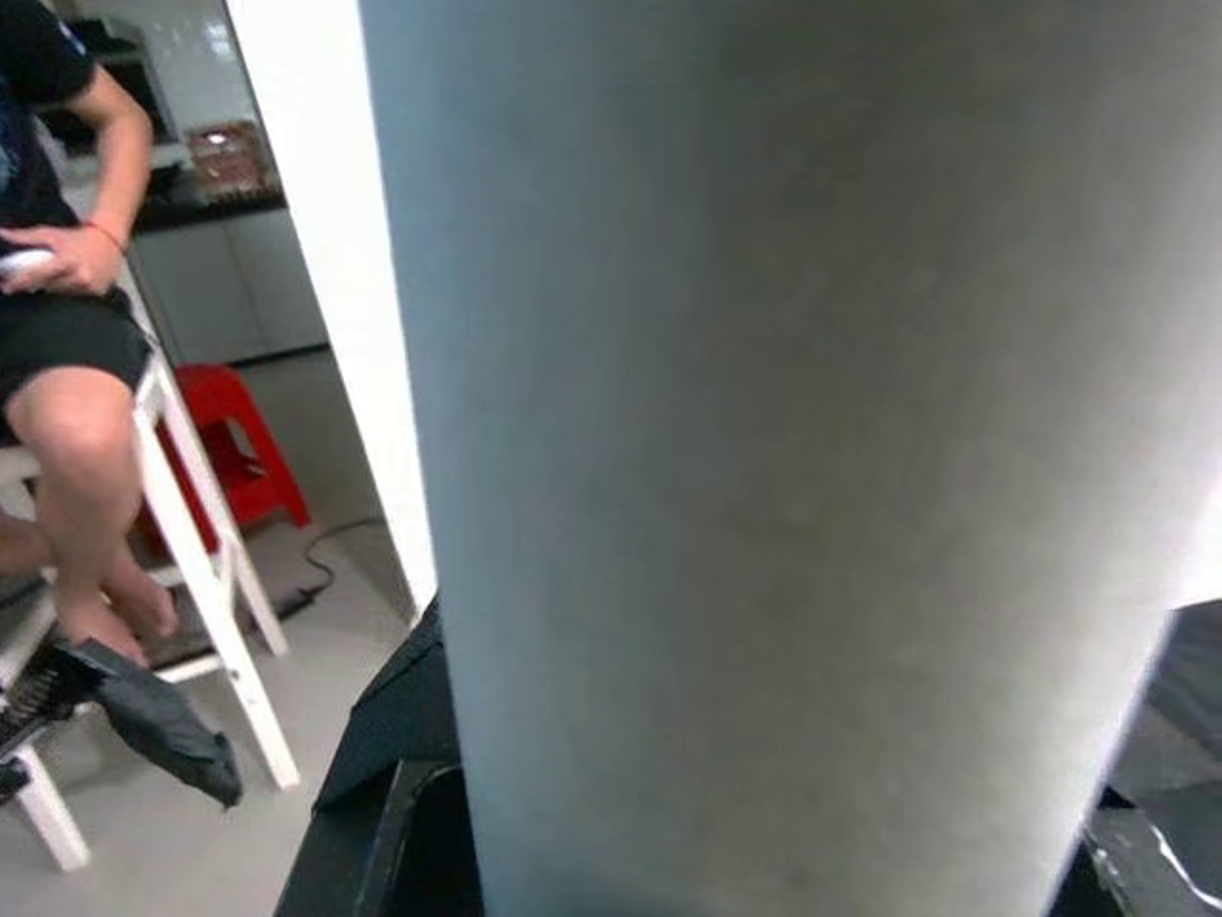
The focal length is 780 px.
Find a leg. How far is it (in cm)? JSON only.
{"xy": [69, 415], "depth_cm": 86.6}
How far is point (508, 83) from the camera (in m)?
0.049
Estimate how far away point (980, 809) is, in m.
0.058
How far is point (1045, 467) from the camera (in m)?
0.049
